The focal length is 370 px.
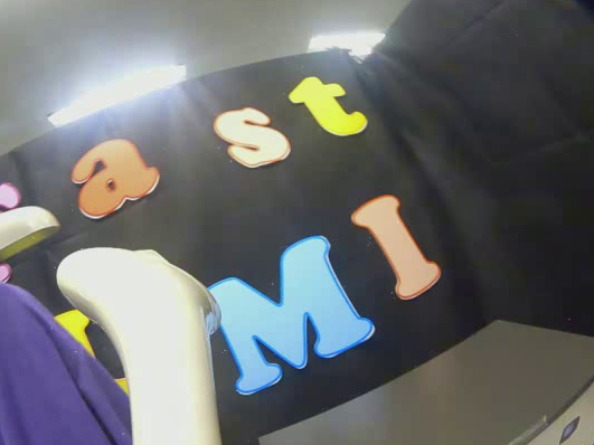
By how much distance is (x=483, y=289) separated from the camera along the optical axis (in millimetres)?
962

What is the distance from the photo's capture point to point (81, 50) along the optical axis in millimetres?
2316

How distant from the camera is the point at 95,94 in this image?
2983mm

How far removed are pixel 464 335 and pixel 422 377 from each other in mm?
449

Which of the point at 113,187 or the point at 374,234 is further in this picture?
the point at 374,234

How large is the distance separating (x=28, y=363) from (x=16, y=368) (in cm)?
1.4

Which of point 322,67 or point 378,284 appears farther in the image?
point 322,67

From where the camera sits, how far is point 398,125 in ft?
3.657

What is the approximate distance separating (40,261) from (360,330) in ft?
2.603

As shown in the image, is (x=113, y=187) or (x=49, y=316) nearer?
(x=49, y=316)

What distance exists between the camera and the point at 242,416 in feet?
2.255

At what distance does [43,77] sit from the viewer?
2339 millimetres

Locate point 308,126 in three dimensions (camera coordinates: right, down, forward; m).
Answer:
(0.048, -0.321, 1.053)

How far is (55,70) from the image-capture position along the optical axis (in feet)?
7.749

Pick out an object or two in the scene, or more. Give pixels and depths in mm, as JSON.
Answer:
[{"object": "garment steamer", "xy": [169, 410], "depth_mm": 98}, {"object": "grey cabinet", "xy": [459, 444], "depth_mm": 338}, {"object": "purple garment", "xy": [12, 410], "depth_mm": 203}]

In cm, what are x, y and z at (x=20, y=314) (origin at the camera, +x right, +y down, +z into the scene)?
(-24.2, 8.6, 24.8)

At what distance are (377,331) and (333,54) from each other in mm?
1087

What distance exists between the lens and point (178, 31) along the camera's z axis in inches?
106.69
